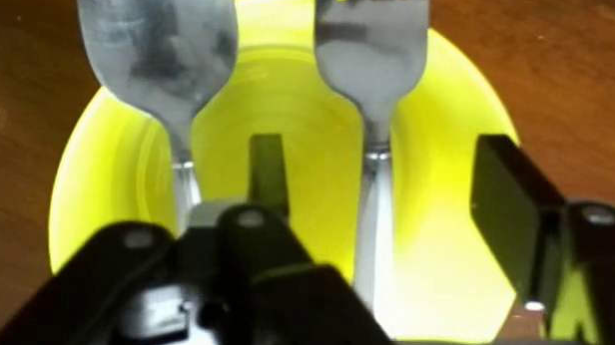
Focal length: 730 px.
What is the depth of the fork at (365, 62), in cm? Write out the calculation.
Real size: about 2.6 cm
Edge pixels: (316, 57), (423, 69)
Apparent size = sqrt((423 - 316)^2 + (69 - 57)^2) = 108 px
Depth = focal length * real size / apparent size = 730 * 2.6 / 108 = 17.6 cm
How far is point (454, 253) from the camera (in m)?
0.226
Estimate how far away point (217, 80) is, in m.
0.160
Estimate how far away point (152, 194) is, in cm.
22.2
